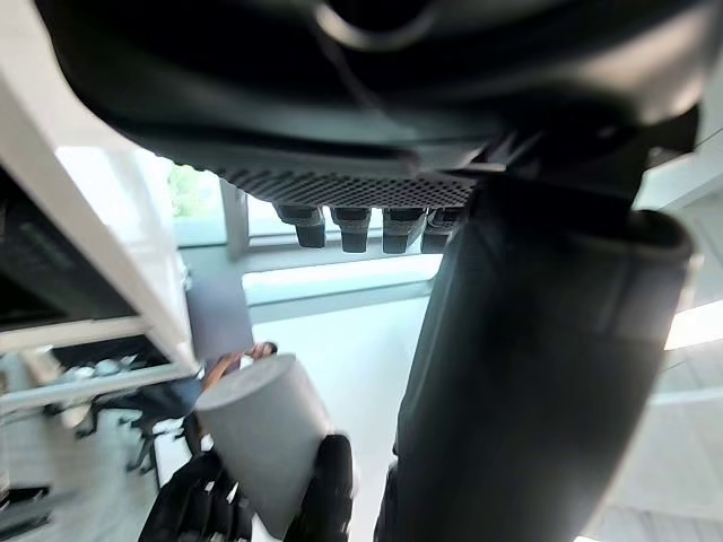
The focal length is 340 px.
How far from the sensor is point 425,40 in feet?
0.12

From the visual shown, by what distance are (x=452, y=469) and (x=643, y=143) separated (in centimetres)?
5.7

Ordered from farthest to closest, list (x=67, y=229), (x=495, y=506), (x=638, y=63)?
(x=67, y=229) > (x=495, y=506) > (x=638, y=63)

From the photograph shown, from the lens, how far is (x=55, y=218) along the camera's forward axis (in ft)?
1.14

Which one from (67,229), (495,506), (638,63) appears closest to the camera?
(638,63)

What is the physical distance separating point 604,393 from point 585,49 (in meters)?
0.04

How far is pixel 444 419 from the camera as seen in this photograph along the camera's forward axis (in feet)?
0.19

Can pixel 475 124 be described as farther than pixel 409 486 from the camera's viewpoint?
No

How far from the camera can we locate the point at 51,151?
276 millimetres

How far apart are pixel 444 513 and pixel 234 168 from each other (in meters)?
0.07

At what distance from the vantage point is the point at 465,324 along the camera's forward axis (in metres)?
0.05

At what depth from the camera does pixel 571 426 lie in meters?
0.05

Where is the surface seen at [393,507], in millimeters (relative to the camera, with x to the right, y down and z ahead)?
(4, 47, 73)

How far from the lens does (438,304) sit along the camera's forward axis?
6.1 centimetres

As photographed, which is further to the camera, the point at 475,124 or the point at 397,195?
the point at 397,195

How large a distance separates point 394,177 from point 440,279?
2.0 cm

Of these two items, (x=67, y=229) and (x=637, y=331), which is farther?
(x=67, y=229)

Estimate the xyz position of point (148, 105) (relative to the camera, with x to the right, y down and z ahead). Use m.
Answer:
(-0.030, -0.024, 0.045)

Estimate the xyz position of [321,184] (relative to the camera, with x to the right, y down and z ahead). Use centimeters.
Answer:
(-1.1, -2.1, 7.0)

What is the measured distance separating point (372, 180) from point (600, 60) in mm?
39

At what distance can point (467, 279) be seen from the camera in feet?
0.18

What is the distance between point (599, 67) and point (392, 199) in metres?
0.05

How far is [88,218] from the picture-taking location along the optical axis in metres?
0.36
